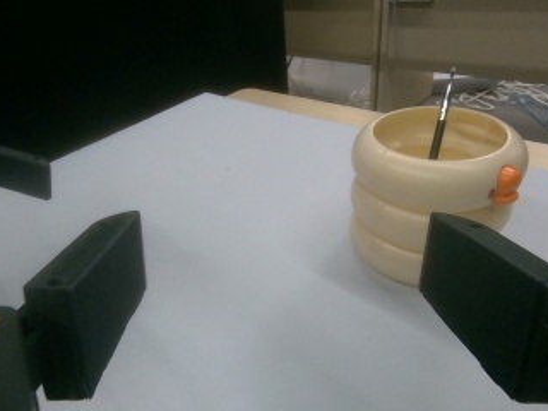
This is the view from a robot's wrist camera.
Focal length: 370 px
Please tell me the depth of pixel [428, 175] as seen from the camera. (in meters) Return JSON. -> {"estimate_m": 0.217}
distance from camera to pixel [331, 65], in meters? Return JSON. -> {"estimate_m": 2.311}
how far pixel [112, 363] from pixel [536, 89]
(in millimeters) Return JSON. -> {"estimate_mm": 2386}
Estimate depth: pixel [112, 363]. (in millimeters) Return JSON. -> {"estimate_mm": 241}
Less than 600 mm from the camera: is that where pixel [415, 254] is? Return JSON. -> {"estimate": true}
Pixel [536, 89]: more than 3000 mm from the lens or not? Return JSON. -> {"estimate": false}
